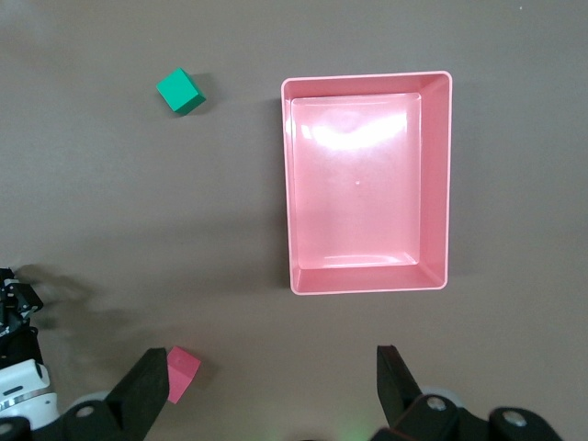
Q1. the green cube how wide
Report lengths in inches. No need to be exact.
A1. Approx. 2 inches.

